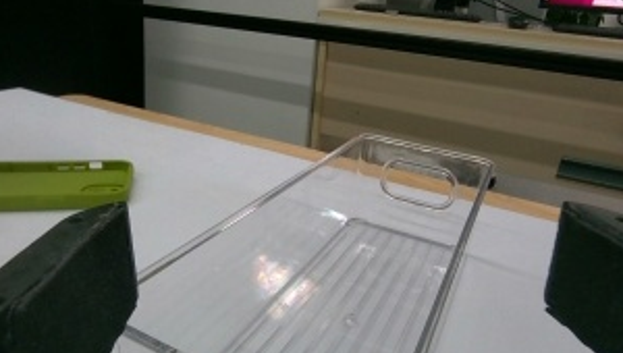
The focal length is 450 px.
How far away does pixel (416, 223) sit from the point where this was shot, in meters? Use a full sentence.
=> The camera is separated from pixel (416, 223) by 0.346 m.
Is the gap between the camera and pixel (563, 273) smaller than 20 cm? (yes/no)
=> yes
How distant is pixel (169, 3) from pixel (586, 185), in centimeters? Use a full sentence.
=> Between pixel (586, 185) and pixel (169, 3), the distance is 151.9 cm.
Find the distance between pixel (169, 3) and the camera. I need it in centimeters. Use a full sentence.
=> Pixel (169, 3) is at a depth of 165.8 cm.
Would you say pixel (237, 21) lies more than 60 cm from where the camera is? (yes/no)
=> yes
